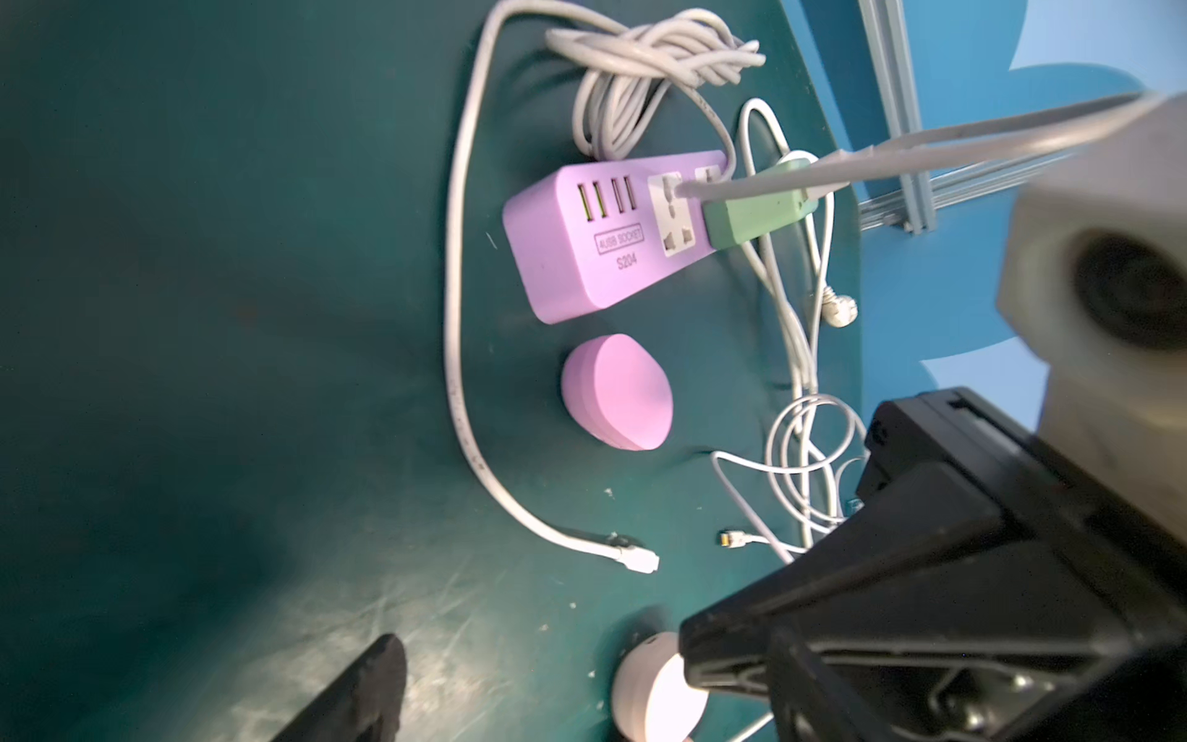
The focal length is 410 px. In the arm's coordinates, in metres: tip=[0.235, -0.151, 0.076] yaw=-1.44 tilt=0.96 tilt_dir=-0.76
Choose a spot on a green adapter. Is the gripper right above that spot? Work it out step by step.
Green adapter: at (739, 220)
Spot straight below the gripper: (443, 578)
Offset right in the image ≈ 0.129 m
Offset up in the image ≈ 0.143 m
Image right, in the arm's axes = (cos(yaw), sin(yaw)) = (cos(-1.44), sin(-1.44)) = (0.130, -0.991)
Image up, in the arm's axes = (-sin(yaw), cos(yaw)) = (0.991, 0.130)
Move = offset right × image right + offset up × image up = 0.129 × (0.130, -0.991) + 0.143 × (0.991, 0.130) = (0.158, -0.109) m
New position = tip + move = (0.235, -0.151) + (0.158, -0.109) = (0.393, -0.260) m
Distance to move = √(0.158² + (-0.109)²) = 0.192 m
Lined up (within 0.02 m)? 0.192 ≥ 0.02, so no
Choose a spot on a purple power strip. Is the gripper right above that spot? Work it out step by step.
Purple power strip: at (595, 248)
Spot straight below the gripper: (443, 578)
Offset right in the image ≈ 0.040 m
Offset up in the image ≈ 0.108 m
Image right, in the arm's axes = (cos(yaw), sin(yaw)) = (cos(-1.44), sin(-1.44)) = (0.130, -0.991)
Image up, in the arm's axes = (-sin(yaw), cos(yaw)) = (0.991, 0.130)
Move = offset right × image right + offset up × image up = 0.040 × (0.130, -0.991) + 0.108 × (0.991, 0.130) = (0.112, -0.026) m
New position = tip + move = (0.235, -0.151) + (0.112, -0.026) = (0.347, -0.177) m
Distance to move = √(0.112² + (-0.026)²) = 0.115 m
Lined up (within 0.02 m)? 0.115 ≥ 0.02, so no
